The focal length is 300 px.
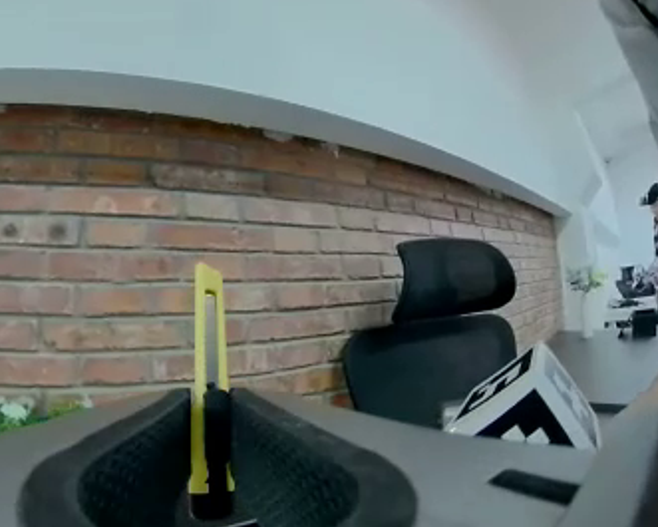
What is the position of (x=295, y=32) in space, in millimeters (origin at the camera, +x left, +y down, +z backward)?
(36, -501, -564)

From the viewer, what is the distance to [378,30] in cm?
76.8

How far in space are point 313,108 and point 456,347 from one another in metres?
0.650

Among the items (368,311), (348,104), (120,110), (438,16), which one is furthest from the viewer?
(438,16)

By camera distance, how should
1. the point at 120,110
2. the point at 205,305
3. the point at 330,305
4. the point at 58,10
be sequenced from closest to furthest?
1. the point at 205,305
2. the point at 58,10
3. the point at 120,110
4. the point at 330,305

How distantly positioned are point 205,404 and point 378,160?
87.9 cm

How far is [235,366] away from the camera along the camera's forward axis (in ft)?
1.781

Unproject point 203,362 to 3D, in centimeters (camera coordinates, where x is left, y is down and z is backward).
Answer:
(5.0, 4.3, -11.5)

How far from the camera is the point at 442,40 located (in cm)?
103.2

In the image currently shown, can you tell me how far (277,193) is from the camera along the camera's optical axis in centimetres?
65.4

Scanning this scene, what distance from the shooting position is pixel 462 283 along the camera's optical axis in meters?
0.729

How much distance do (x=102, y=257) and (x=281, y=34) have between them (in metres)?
0.584

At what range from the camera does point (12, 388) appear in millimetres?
287

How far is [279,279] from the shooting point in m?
0.627

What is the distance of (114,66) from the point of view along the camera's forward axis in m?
0.327

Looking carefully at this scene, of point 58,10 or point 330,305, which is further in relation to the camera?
point 330,305

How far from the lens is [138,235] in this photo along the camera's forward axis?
456 millimetres

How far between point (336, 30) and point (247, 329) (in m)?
0.733

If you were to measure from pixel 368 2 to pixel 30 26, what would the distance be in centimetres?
92.0

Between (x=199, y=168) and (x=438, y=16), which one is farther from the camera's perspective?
(x=438, y=16)

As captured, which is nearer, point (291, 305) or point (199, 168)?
point (199, 168)

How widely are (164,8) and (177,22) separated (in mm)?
45

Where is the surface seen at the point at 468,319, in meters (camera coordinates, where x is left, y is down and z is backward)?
(-0.375, 0.146, -0.836)
